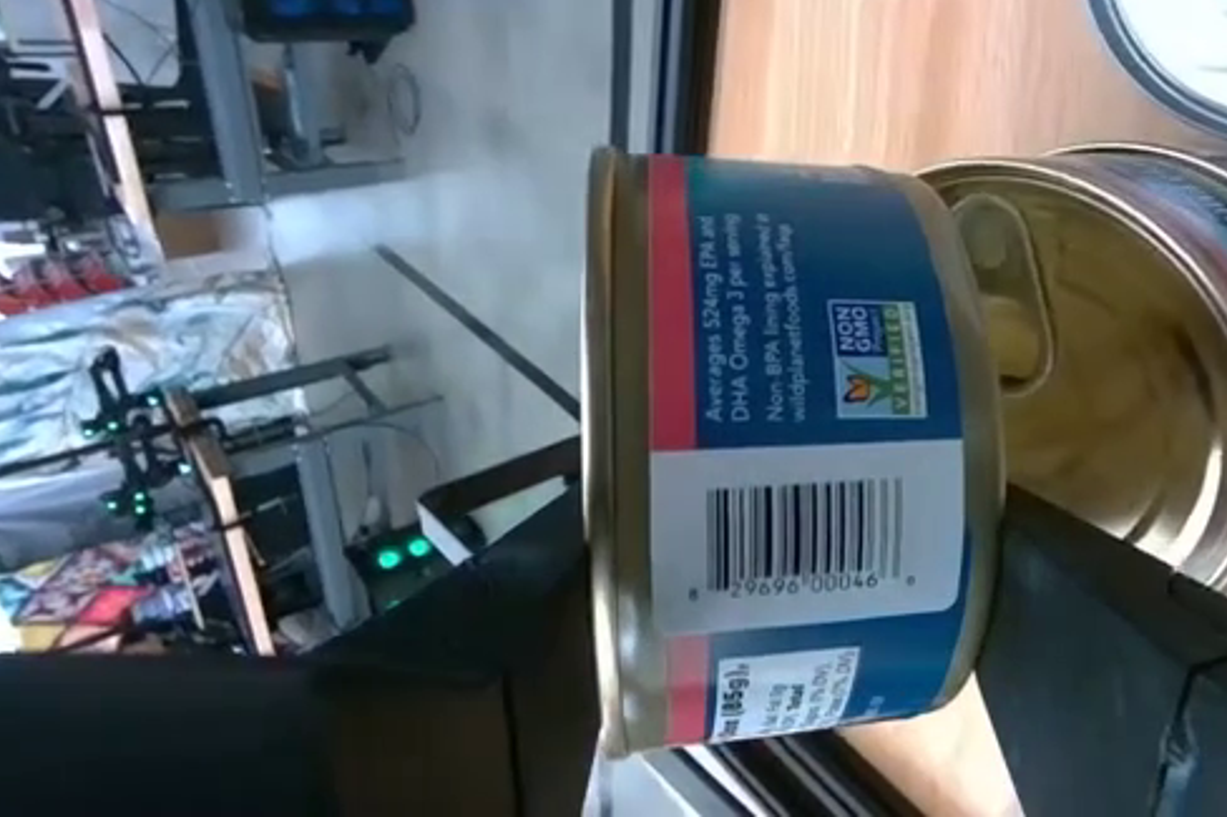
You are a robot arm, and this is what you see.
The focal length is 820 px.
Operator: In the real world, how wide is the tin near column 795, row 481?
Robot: 4.3cm.
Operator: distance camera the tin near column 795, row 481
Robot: 8.1cm.
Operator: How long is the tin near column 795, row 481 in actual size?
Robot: 6.5cm.
